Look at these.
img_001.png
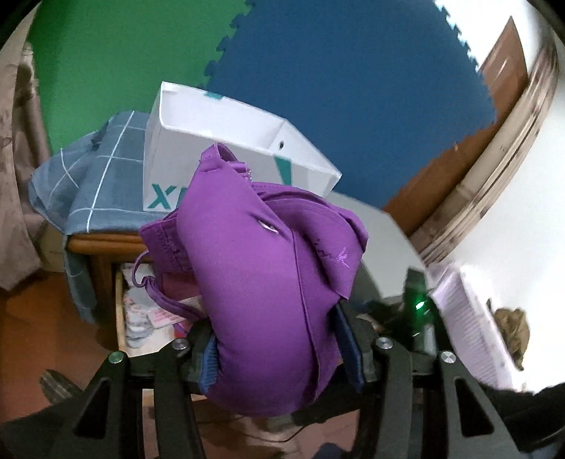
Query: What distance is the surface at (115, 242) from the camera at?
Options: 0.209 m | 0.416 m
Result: 0.209 m
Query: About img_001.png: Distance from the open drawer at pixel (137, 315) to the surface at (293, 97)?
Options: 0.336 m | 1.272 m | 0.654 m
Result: 0.654 m
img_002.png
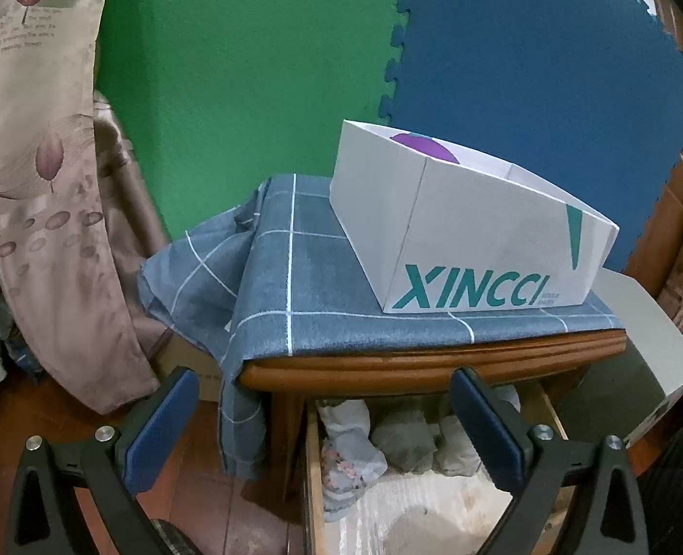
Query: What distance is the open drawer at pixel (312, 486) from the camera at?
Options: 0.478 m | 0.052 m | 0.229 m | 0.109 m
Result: 0.229 m
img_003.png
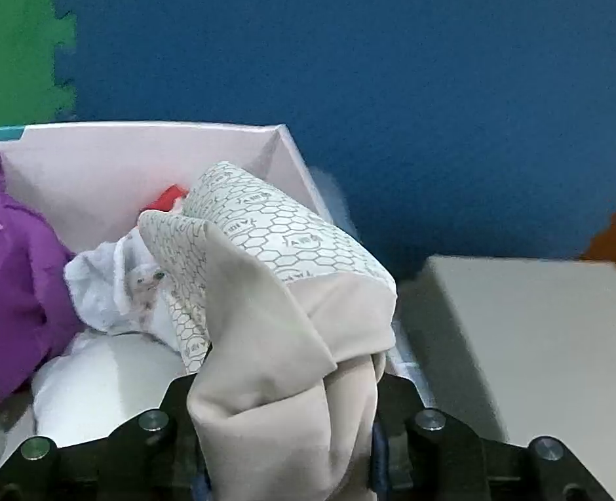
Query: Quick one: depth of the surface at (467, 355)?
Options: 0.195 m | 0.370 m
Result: 0.370 m
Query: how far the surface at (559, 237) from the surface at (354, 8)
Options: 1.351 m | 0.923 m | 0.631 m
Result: 0.631 m
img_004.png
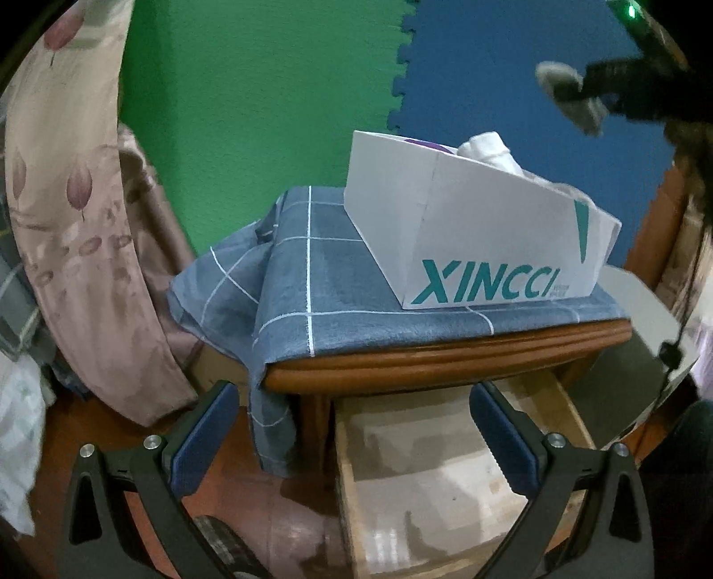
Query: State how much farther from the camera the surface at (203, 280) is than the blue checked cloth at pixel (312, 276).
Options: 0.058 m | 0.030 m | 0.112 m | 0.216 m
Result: 0.216 m
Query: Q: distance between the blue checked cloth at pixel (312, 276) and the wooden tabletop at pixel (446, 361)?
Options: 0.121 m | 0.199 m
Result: 0.121 m
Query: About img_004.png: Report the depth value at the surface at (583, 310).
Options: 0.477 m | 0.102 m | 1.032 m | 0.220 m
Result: 0.220 m
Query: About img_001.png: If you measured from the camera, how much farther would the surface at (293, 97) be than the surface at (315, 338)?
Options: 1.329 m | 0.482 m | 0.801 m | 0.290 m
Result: 0.482 m
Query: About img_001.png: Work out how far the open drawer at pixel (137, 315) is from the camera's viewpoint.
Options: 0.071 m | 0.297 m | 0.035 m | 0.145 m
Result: 0.297 m
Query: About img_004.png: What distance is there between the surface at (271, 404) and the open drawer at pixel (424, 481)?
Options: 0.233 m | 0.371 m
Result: 0.233 m
